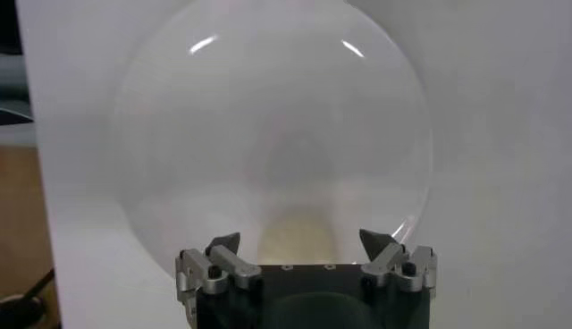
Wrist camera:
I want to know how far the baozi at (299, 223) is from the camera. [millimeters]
312

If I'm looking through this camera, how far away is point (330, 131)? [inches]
12.1

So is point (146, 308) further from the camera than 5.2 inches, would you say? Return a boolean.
true

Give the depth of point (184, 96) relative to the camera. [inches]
11.2

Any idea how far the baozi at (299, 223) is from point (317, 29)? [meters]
0.197

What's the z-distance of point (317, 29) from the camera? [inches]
11.4

